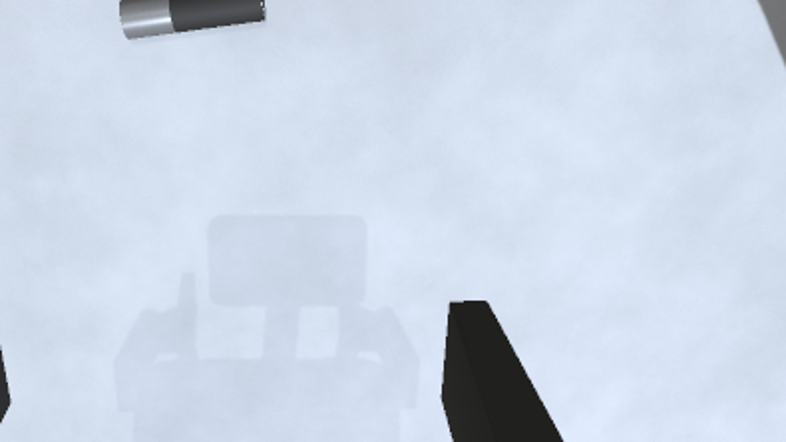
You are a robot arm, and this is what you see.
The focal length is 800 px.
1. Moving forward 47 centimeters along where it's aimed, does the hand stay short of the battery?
No
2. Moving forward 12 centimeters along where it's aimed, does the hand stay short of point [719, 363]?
Yes
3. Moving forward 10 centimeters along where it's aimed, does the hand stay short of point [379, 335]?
Yes
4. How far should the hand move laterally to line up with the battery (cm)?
left 3.4
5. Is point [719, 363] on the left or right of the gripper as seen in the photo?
right
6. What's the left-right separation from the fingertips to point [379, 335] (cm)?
right 6.0
